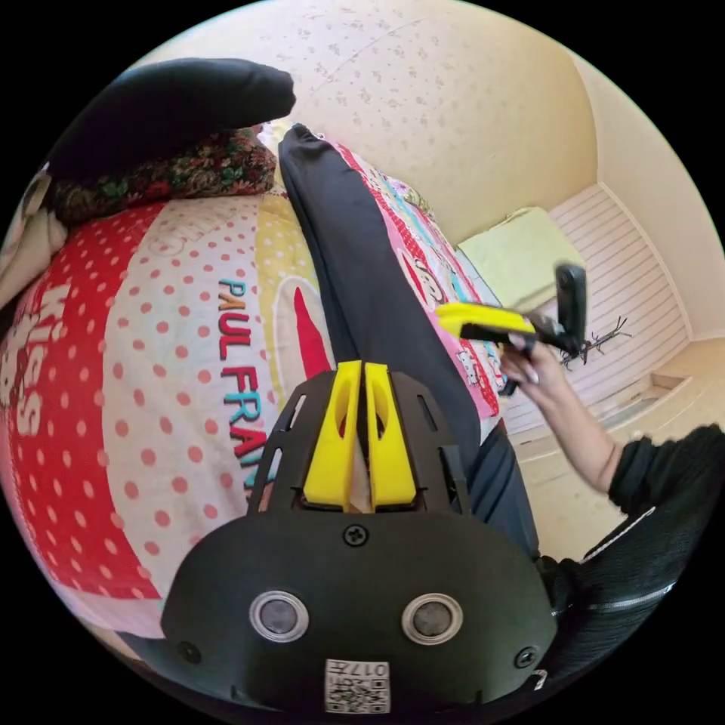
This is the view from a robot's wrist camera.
The spot at (245, 231) is how far from the camera? Answer: The spot at (245, 231) sits about 0.186 metres away.
checking depth order, the spot at (472, 427) or the spot at (279, 377) nearer the camera? Answer: The spot at (279, 377) is nearer the lens.
Ranking the spot at (337, 253) and the spot at (445, 197) by distance from the camera, which comes out farther? Answer: It would be the spot at (445, 197).
